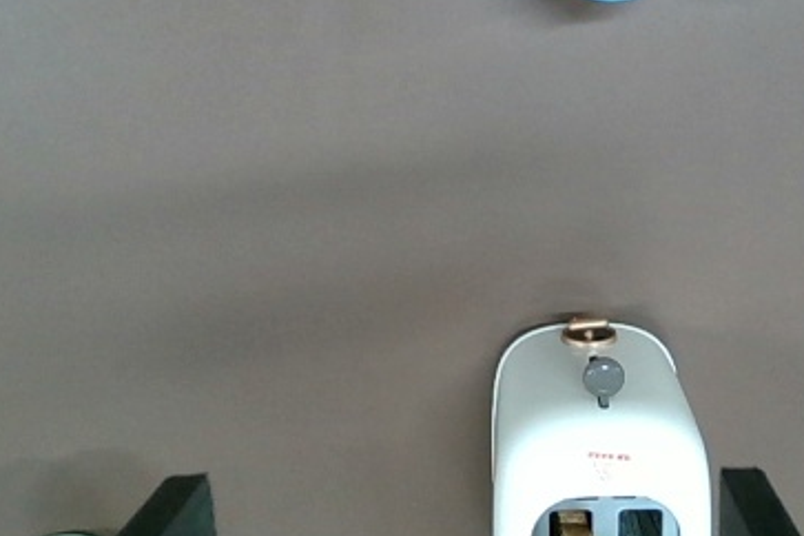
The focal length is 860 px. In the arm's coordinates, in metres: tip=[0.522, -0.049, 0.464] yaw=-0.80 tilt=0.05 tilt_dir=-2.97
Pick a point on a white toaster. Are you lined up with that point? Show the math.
White toaster: at (601, 528)
Where the gripper would land: (521, 152)
Offset right in the image ~ 0.048 m
Offset up in the image ~ -0.206 m
Image right, in the arm's axes = (cos(yaw), sin(yaw)) = (cos(-0.80), sin(-0.80)) = (0.697, -0.717)
Image up, in the arm's axes = (-sin(yaw), cos(yaw)) = (0.717, 0.697)
Move = offset right * image right + offset up * image up = 0.048 * (0.697, -0.717) + (-0.206) * (0.717, 0.697) = (-0.114, -0.178) m
Target = tip + move = (0.522, -0.049) + (-0.114, -0.178) = (0.408, -0.227) m
Distance to move = sqrt((-0.114)**2 + (-0.178)**2) = 0.211 m
Lined up (within 0.02 m)? 0.211 >= 0.02, so no
